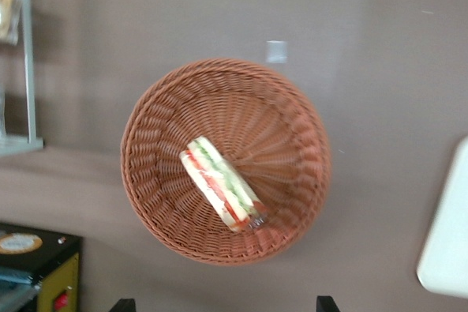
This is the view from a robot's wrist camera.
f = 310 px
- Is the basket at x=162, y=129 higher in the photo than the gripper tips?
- Yes
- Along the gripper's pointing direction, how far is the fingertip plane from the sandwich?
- About 0.238 metres
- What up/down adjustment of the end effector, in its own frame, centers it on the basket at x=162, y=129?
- Up 0.091 metres
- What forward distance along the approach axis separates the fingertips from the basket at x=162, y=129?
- About 0.316 metres
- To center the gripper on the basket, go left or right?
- Left
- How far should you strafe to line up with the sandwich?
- Left 0.020 metres
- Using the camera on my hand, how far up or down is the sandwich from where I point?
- Up 0.018 metres
